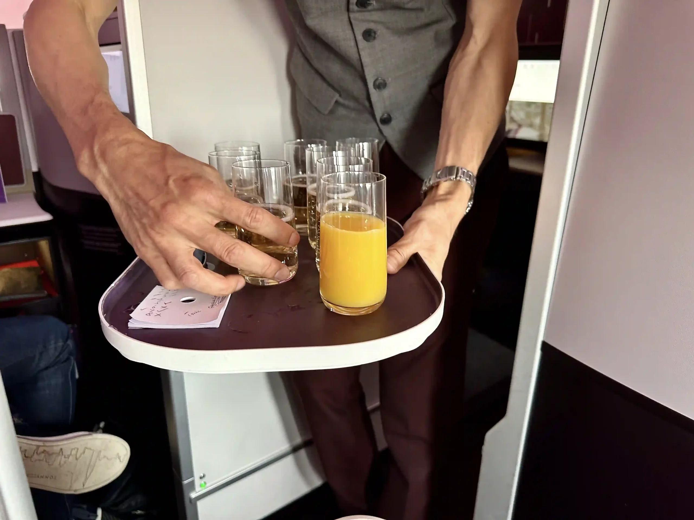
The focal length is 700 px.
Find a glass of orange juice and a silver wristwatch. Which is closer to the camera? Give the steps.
Glass of orange juice: at (353, 242), depth ≈ 61.1 cm
Silver wristwatch: at (451, 176), depth ≈ 77.1 cm
Compare the depths: 61.1 < 77.1
Answer: glass of orange juice
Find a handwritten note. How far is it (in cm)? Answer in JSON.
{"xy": [178, 310], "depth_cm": 62.6}
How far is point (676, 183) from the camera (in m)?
0.61
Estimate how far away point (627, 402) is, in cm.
67.5
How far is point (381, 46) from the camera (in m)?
0.80
